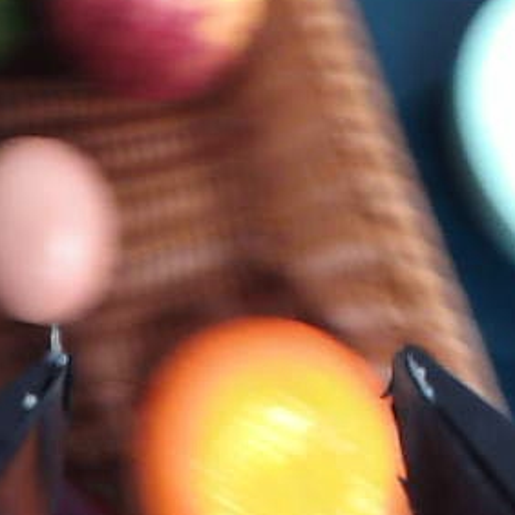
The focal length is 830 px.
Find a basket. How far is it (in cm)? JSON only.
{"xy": [269, 196], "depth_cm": 30.8}
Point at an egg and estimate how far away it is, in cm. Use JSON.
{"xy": [39, 214], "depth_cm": 25.5}
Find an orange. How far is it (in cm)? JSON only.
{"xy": [265, 446], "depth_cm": 22.7}
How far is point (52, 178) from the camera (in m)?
0.260
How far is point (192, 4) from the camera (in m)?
0.259
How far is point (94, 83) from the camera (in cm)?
29.9
